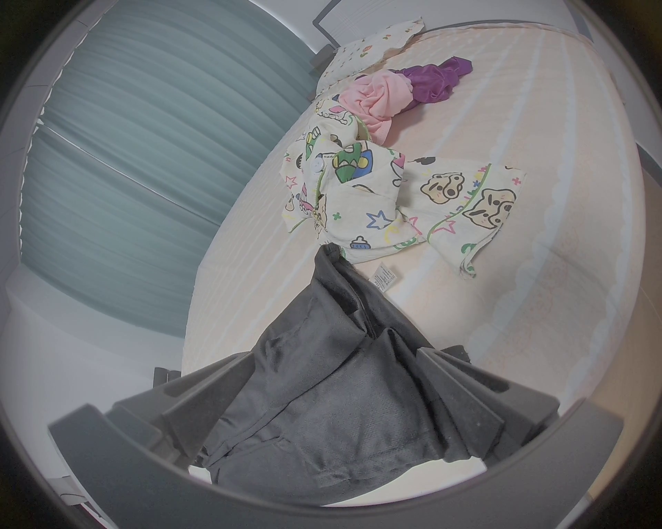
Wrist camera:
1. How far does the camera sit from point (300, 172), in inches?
Looks like 11.5 inches.
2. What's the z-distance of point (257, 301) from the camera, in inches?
Depth: 12.7 inches.
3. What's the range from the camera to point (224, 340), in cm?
Close to 36.9 centimeters.
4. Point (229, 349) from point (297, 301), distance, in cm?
They're about 25.5 centimeters apart.
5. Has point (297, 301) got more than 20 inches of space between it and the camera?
Nope.
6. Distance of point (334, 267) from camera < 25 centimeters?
Yep.
